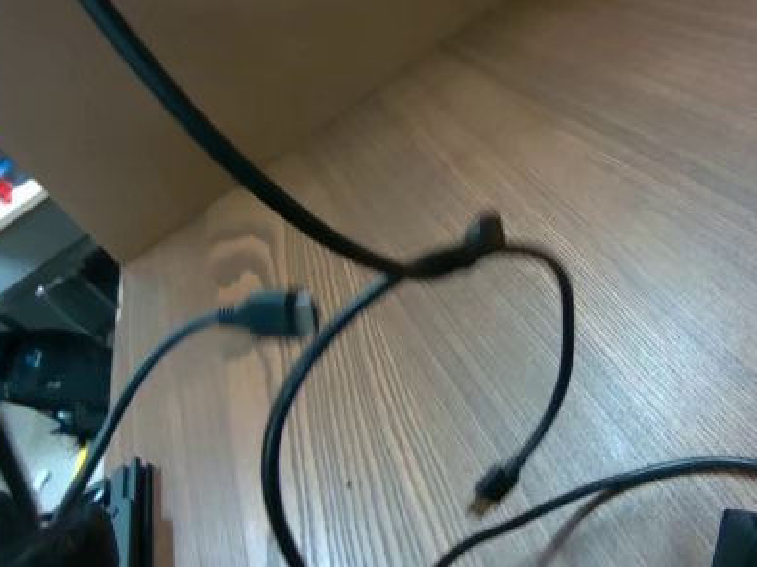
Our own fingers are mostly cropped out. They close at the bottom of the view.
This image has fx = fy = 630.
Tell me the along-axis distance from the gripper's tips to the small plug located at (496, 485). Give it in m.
Approximately 0.221 metres.
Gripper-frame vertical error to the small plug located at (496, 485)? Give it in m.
0.175 metres down.
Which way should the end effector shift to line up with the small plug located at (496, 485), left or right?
Right.
